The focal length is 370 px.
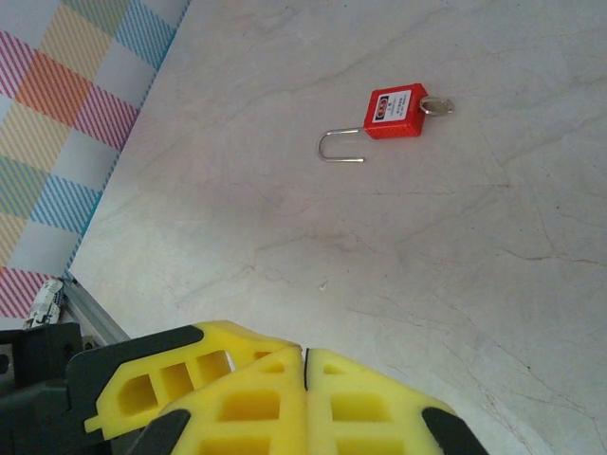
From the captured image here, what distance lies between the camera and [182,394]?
11.7cm

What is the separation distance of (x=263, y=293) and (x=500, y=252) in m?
0.209

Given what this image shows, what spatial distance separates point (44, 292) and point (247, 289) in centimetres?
43.1

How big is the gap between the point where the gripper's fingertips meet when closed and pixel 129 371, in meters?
0.056

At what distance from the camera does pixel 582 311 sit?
210 mm

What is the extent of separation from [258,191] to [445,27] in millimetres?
237

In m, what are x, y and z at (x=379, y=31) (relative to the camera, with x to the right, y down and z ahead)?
(0.081, -0.198, 0.372)

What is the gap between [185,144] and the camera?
1.759ft

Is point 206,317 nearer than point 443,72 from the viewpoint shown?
No

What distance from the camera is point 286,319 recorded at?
333 millimetres

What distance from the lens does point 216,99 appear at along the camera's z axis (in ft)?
1.714

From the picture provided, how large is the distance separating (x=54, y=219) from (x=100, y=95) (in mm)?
236

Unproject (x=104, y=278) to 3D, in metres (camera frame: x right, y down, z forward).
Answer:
(-0.295, 0.075, 0.562)

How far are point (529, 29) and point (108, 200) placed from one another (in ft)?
2.046

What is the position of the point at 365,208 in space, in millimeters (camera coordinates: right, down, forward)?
(57, -18, 320)

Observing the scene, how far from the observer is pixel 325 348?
0.302 m

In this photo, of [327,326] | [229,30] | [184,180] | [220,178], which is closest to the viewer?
[327,326]

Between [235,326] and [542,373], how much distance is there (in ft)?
0.614

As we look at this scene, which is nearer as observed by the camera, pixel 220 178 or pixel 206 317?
pixel 206 317

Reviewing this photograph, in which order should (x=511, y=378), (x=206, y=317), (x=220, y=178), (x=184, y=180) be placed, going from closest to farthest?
(x=511, y=378) < (x=206, y=317) < (x=220, y=178) < (x=184, y=180)

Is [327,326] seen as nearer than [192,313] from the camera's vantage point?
Yes

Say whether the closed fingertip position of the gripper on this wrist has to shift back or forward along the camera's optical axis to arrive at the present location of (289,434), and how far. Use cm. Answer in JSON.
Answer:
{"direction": "back", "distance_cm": 3.6}

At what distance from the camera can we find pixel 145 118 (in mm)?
648

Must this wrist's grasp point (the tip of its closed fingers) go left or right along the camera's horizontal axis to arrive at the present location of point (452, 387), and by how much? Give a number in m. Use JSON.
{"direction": "right", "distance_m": 0.098}

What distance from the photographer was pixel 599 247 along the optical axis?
0.704 feet

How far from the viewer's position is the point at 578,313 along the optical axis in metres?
0.211

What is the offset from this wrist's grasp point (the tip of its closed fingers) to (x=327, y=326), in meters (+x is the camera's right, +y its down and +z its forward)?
(0.022, 0.045, 0.214)
